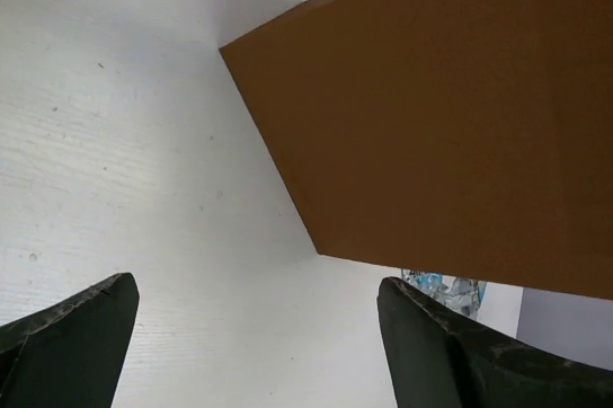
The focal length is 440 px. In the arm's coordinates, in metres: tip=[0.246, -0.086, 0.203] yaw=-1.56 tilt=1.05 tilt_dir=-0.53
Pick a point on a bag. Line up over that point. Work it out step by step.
Bag: at (459, 117)
Where the gripper would land: (74, 249)
Gap right in the image ≈ 0.163 m
Gap up in the image ≈ 0.081 m
Image right, in the arm's axes = (cos(yaw), sin(yaw)) = (cos(-1.56), sin(-1.56)) = (0.011, -1.000)
Image up, in the arm's axes = (-sin(yaw), cos(yaw)) = (1.000, 0.011)
Move = gap right · image right + gap up · image up = 0.163 · (0.011, -1.000) + 0.081 · (1.000, 0.011) = (0.083, -0.162) m
New position = tip + move = (0.246, -0.086) + (0.083, -0.162) = (0.329, -0.248) m
Length of the move = √(0.083² + (-0.162)²) = 0.182 m
Lined up to begin with (within 0.02 m)? 0.182 ≥ 0.02, so no
